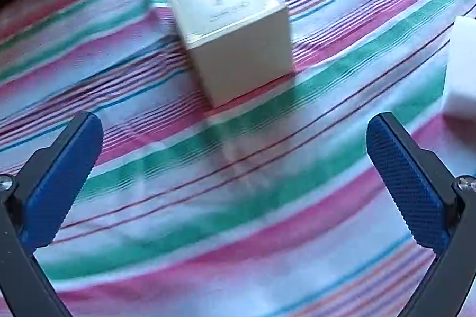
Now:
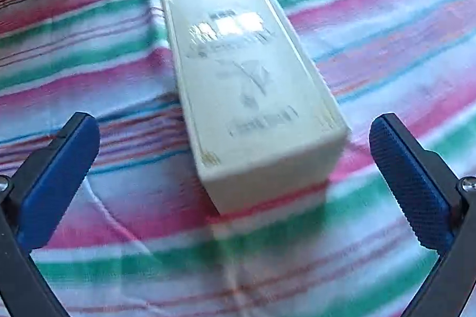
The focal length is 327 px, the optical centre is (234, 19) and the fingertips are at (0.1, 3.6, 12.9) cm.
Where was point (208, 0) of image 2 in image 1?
out of view
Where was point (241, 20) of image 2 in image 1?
out of view
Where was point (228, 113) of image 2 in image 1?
[206, 12]
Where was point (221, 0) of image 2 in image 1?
out of view
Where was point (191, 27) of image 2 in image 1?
out of view
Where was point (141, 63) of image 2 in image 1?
[143, 22]
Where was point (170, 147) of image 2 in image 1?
[172, 70]
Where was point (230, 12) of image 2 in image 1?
out of view
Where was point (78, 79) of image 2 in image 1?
[94, 43]
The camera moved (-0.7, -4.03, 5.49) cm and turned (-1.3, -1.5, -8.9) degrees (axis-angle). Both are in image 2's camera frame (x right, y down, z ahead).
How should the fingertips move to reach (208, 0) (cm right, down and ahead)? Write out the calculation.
In image 1: out of view, so can't triangulate
Depth: about 14.9 cm
Right of the camera = (x - centre x) * depth / focal length = (208 - 234) * 14.9 / 327 = -1.2 cm
Down from the camera = (y - centre y) * depth / focal length = (0 - 19) * 14.9 / 327 = -0.9 cm
Offset = (right, down, depth) - fingertips = (-1.2, -0.9, 14.9) - (0.1, 3.6, 12.9) = (-1.3, -4.5, 2.0) cm
Between the fingers? no
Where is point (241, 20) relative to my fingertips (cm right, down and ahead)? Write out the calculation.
In image 1: out of view, so can't triangulate
Depth: about 13.7 cm
Right of the camera = (x - centre x) * depth / focal length = (241 - 234) * 13.7 / 327 = 0.3 cm
Down from the camera = (y - centre y) * depth / focal length = (20 - 19) * 13.7 / 327 = 0.0 cm
Offset = (right, down, depth) - fingertips = (0.3, 0.0, 13.7) - (0.1, 3.6, 12.9) = (0.2, -3.6, 0.8) cm
Between the fingers? no
